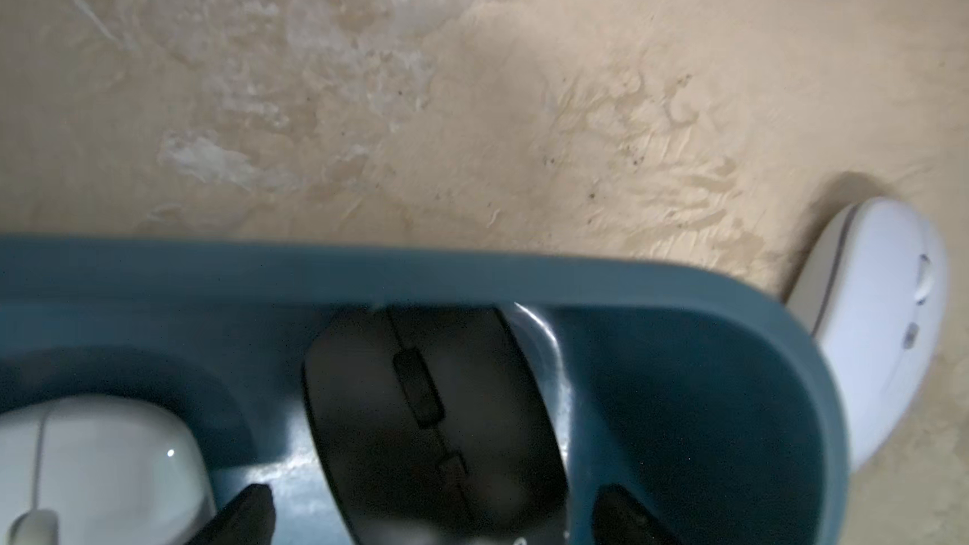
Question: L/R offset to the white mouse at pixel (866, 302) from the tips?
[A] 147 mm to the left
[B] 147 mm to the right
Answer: B

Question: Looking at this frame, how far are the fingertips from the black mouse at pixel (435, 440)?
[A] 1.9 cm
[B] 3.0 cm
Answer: A

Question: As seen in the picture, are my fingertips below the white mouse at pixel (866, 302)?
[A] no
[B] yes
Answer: B

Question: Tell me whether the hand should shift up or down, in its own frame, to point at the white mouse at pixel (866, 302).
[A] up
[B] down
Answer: A

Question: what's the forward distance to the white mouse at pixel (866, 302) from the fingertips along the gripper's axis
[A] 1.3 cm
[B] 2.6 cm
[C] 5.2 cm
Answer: C

